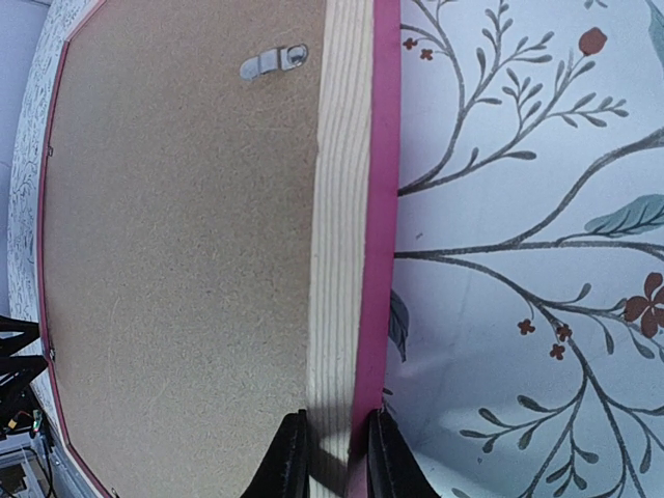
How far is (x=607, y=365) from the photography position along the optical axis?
0.216 feet

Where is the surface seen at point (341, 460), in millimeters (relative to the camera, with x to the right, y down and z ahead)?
(2, 56, 83)

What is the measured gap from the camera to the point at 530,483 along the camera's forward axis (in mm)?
74

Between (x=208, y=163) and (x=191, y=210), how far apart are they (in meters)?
0.019

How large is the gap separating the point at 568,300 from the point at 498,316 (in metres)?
0.018

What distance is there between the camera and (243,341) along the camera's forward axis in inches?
4.46

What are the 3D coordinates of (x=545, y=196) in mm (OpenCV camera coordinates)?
(51, -12, 75)

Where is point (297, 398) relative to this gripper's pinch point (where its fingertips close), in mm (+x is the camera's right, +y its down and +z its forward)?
(-13, -5, 9)

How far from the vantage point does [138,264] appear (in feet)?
0.487

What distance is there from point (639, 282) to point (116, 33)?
0.288 m

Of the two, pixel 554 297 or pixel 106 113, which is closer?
pixel 554 297

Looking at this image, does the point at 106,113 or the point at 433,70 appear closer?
the point at 433,70

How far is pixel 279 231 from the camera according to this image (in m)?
0.105

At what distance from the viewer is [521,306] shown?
78mm

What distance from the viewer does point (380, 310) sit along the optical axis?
0.090 m

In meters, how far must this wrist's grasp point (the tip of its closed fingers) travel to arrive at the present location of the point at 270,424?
0.029

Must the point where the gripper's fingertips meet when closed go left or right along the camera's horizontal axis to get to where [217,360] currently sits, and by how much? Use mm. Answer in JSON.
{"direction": "left", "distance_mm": 44}

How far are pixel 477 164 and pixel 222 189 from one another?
0.083 m

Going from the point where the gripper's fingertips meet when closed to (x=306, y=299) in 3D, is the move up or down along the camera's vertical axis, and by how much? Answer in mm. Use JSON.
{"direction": "up", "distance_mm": 38}

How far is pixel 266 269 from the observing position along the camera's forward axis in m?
0.108

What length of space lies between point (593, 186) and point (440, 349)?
0.058 m

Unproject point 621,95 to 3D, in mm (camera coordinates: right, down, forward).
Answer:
(71, -37, 62)

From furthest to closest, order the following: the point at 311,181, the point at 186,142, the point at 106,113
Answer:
the point at 106,113, the point at 186,142, the point at 311,181

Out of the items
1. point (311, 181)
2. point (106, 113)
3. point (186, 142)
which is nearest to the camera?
point (311, 181)

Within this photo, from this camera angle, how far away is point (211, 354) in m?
0.122

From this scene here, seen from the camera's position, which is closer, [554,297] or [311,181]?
[554,297]
